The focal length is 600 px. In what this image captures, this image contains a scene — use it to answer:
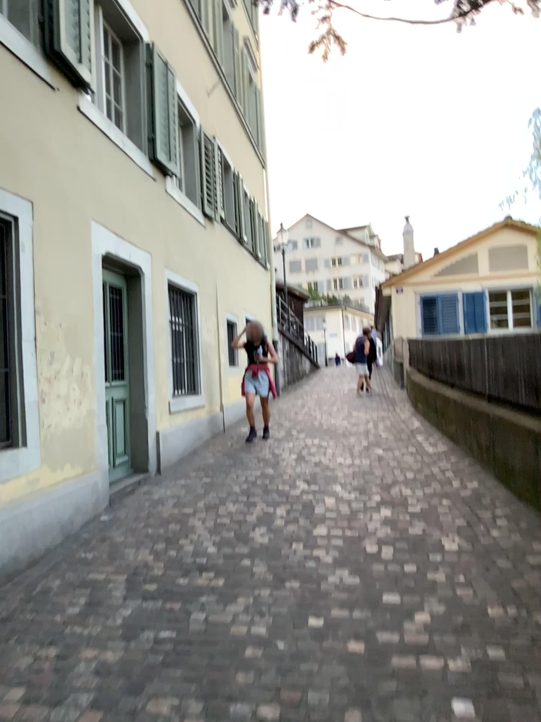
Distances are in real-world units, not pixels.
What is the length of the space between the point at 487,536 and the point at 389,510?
0.96 m

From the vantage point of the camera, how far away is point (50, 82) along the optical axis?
4129 millimetres

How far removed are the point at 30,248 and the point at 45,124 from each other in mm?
902

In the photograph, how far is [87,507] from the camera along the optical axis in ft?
14.9

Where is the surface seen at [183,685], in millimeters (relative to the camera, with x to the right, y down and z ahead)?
(-348, 1340, 2418)

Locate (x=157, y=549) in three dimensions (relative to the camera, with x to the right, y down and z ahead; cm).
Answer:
(-73, 128, 390)

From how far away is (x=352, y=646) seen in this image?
2656mm

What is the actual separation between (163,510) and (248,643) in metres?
2.30

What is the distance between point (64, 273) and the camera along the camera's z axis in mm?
4309

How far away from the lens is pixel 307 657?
2584mm

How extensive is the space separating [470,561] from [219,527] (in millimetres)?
1764

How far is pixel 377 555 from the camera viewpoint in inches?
151

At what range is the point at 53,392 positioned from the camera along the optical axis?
411 cm

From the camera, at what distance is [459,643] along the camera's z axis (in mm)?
2582

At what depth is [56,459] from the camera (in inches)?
161

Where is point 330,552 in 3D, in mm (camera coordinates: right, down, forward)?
(387, 1277, 3836)

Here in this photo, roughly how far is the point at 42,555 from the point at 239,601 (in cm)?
146
